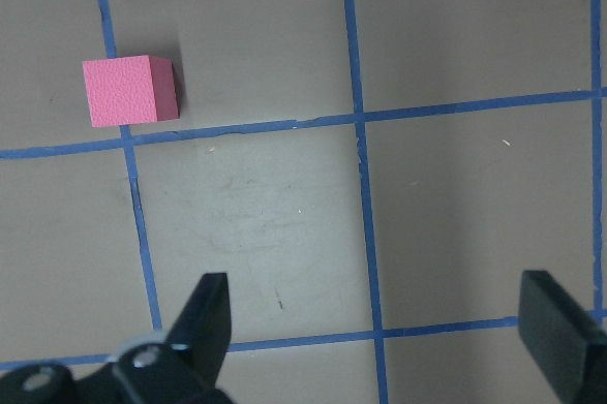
To line the tool tip up with the pinkish-red block at (129, 89), do you move up or down in the image?
[A] up
[B] down
A
What's the approach distance from the fingertips to the pinkish-red block at (129, 89)?
[A] 281 mm
[B] 781 mm
[C] 469 mm
A
How far is the pinkish-red block at (129, 89) displaced sideways from the gripper fingers?
[A] 204 mm left
[B] 204 mm right
A
